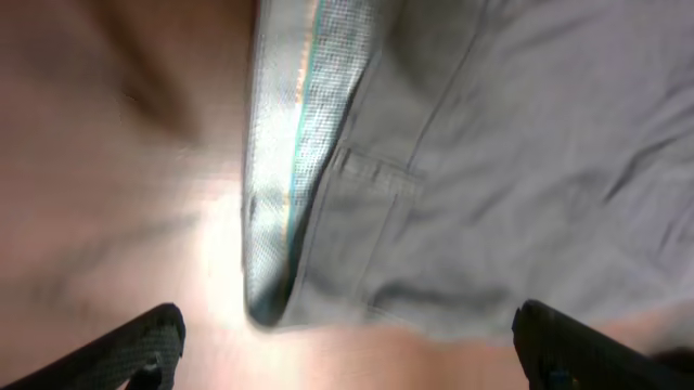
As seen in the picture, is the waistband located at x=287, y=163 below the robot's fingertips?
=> No.
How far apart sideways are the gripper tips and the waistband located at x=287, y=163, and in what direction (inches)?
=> Left: 1.0 inches.
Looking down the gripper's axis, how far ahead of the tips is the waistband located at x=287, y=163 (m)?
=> 0.073 meters.
